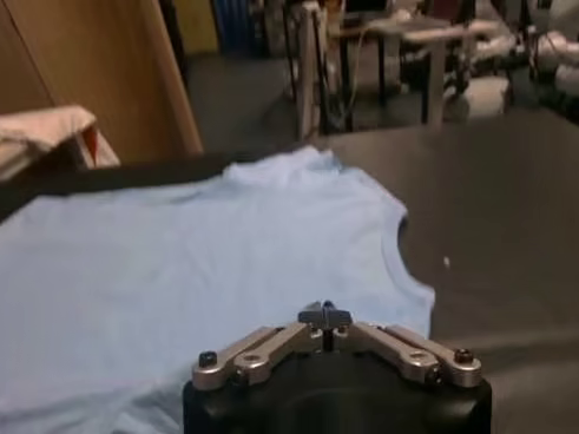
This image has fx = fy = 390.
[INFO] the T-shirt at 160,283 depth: 455 mm.
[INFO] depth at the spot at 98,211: 655 mm.
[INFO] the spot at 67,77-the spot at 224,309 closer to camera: The spot at 224,309.
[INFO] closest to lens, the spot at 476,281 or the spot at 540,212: The spot at 476,281.
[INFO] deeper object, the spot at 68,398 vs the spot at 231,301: The spot at 231,301.
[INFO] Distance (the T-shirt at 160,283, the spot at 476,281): 344 mm.
